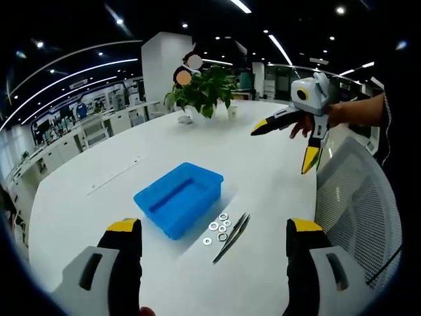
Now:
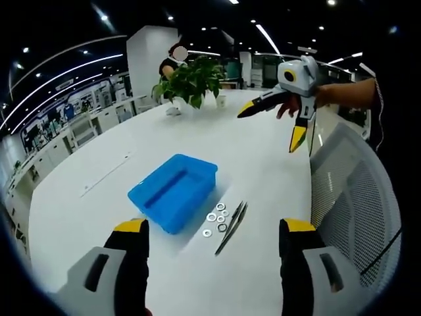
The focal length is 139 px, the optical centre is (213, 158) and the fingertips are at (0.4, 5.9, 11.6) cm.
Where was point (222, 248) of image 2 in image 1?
[221, 256]
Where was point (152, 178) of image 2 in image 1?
[159, 184]
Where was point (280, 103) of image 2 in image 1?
[294, 122]
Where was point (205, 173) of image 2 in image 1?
[211, 183]
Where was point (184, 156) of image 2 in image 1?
[192, 165]
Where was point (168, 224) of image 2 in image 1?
[170, 229]
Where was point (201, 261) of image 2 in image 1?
[201, 267]
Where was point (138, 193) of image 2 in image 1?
[144, 197]
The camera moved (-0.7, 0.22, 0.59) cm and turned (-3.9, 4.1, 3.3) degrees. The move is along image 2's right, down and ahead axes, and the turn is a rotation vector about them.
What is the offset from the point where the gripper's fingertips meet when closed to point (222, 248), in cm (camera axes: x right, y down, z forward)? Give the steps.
Same point in image 1: (221, 256)
Lens distortion: too large to triangulate
Depth ≈ 19.5 cm
Right of the camera ≈ 1.5 cm
Down from the camera ≈ 14.7 cm
Offset = (right, down, depth) - fingertips = (1.5, 14.7, 19.5) - (0.4, 5.9, 11.6) = (1.1, 8.8, 7.9) cm
Between the fingers? no
